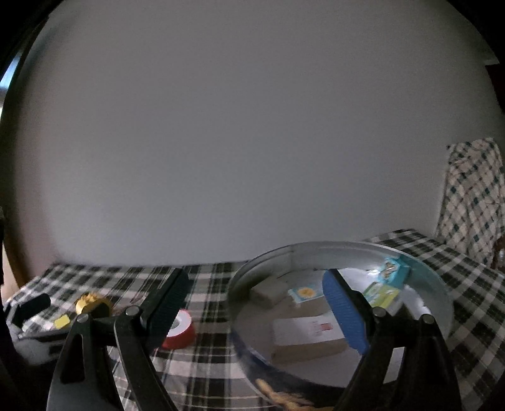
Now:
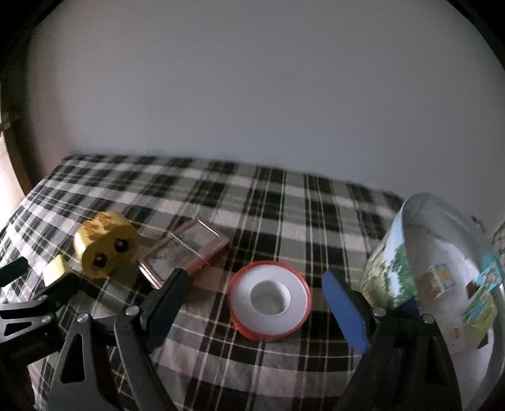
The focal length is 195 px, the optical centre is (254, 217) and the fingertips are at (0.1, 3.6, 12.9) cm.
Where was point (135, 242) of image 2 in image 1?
[110, 309]
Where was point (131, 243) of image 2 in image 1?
[109, 310]
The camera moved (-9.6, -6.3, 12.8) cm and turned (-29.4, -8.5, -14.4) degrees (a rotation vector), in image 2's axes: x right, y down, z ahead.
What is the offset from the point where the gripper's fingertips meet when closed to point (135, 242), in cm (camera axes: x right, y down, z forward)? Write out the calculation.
Same point in image 1: (110, 309)
Lens distortion: too large to triangulate
Depth by eye ≈ 14.5 cm
Right of the camera ≈ -10.3 cm
Down from the camera ≈ 2.2 cm
Offset = (right, down, depth) − fingertips = (-10.3, 2.2, 14.5) − (0.1, 3.6, 12.9) = (-10.4, -1.4, 1.6) cm
Would the fingertips close on that exact spot? no
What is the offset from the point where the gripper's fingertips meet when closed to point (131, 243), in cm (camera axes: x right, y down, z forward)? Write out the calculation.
Same point in image 1: (109, 310)
Lens distortion: too large to triangulate
Depth by eye ≈ 14.2 cm
Right of the camera ≈ -10.6 cm
Down from the camera ≈ 2.3 cm
Offset = (right, down, depth) − fingertips = (-10.6, 2.3, 14.2) − (0.1, 3.6, 12.9) = (-10.7, -1.3, 1.3) cm
Would the fingertips close on that exact spot? no
